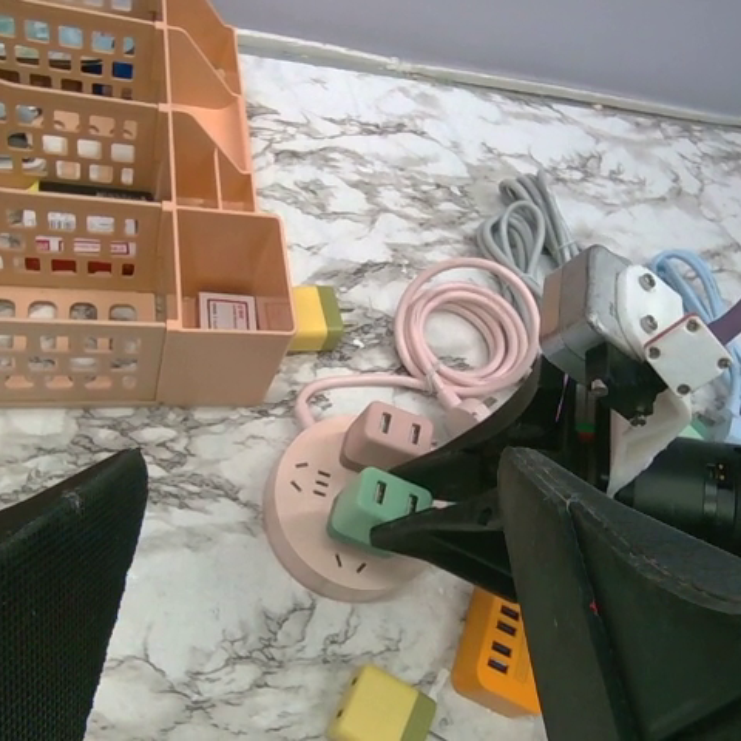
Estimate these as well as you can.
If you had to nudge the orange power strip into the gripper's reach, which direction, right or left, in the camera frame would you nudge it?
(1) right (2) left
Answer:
(2) left
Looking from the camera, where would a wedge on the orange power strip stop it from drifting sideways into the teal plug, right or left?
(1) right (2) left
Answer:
(2) left
